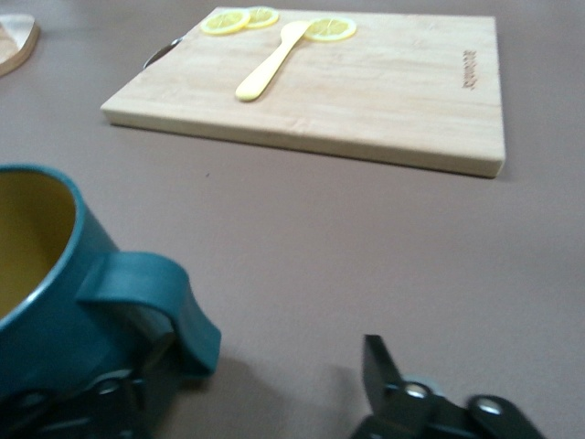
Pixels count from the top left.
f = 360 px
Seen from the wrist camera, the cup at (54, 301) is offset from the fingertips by 4.9 cm left.
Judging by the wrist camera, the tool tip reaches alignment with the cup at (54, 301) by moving up.
